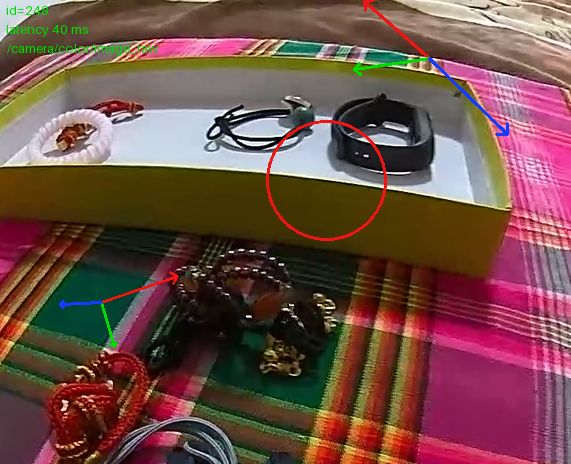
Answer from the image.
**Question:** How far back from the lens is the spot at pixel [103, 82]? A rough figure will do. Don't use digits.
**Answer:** Thirteen inches

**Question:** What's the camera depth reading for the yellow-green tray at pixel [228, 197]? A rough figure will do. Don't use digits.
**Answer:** Seven inches

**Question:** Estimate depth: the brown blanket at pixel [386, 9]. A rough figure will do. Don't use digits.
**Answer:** Thirty-three inches

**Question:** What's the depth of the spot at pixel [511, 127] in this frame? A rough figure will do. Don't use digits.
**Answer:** Twelve inches

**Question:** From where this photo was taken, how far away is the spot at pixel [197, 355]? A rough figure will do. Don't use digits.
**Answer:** Six inches

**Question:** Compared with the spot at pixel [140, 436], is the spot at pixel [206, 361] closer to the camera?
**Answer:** No

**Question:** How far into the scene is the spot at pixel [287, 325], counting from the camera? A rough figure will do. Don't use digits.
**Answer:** Six inches

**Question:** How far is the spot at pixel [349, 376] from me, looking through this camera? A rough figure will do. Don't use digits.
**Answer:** Six inches

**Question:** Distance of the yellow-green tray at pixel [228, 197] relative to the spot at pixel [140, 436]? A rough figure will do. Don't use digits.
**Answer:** Four inches

